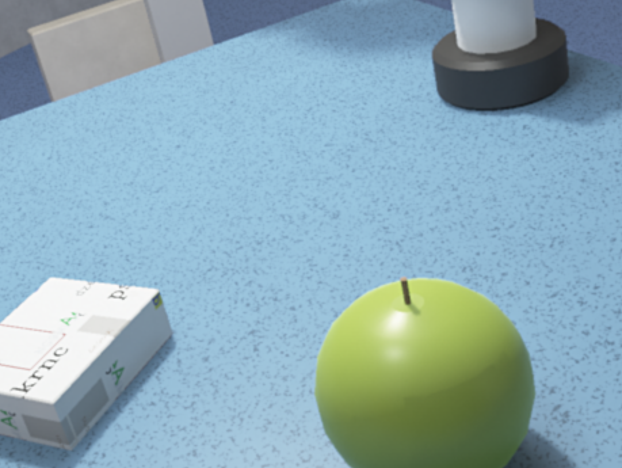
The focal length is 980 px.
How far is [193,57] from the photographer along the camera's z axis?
869 mm

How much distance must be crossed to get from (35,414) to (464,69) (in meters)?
0.355

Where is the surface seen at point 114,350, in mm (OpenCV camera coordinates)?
(-91, 54, 453)

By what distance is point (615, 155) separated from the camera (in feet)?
1.852

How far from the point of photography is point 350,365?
1.121ft

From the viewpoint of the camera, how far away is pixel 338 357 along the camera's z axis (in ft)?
1.141

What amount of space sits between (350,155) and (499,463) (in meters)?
0.319

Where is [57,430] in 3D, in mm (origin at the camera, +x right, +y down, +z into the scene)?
(-111, 86, 428)

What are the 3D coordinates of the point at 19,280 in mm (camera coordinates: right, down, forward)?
(-172, 27, 576)

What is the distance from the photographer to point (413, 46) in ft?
2.562

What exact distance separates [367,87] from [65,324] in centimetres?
33.9

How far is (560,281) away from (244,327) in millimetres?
154

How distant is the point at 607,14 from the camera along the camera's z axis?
2.508 meters

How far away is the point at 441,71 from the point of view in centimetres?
65.6

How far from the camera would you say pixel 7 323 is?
1.577ft

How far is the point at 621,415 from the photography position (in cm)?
38.7
